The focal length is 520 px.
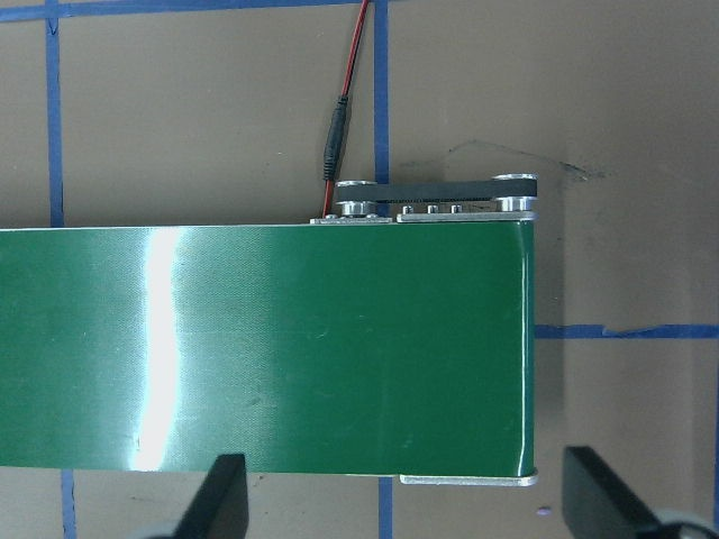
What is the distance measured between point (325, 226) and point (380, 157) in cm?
8.8

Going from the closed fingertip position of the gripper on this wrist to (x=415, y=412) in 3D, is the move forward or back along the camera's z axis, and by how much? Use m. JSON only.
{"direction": "forward", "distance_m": 0.146}

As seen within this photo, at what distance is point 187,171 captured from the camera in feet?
1.232

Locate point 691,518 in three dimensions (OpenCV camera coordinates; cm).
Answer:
(23.1, 18.0, 36.6)

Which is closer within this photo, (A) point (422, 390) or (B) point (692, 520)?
(A) point (422, 390)

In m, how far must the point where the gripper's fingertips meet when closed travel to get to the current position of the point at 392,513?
0.253

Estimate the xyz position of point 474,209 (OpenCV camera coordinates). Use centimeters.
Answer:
(6.4, -3.4, 30.7)

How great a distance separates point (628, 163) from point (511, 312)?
0.148 meters

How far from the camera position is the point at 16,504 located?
0.401m

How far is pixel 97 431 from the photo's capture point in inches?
12.52

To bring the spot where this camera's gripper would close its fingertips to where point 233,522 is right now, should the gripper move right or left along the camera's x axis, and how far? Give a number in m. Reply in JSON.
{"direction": "left", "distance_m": 0.044}

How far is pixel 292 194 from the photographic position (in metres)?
0.371

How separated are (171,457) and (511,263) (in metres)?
0.235

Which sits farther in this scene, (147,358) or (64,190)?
(64,190)

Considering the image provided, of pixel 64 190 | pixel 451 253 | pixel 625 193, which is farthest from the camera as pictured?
pixel 64 190

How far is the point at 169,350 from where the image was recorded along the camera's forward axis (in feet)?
1.031

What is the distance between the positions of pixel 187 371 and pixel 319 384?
0.081m

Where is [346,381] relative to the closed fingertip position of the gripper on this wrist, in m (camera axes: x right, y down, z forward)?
(-0.023, 0.008, 0.148)

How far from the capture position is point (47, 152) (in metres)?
0.382

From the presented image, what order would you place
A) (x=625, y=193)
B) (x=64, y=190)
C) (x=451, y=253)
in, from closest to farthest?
1. (x=451, y=253)
2. (x=625, y=193)
3. (x=64, y=190)

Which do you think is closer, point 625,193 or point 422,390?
point 422,390

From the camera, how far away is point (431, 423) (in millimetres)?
305

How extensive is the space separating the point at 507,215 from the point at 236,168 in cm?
19.4

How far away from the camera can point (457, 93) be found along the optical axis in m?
0.361

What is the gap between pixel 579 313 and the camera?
36.4 cm

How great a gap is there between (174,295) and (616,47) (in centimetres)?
33.4

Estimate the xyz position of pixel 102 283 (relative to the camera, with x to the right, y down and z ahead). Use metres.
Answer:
(-0.160, 0.011, 0.315)
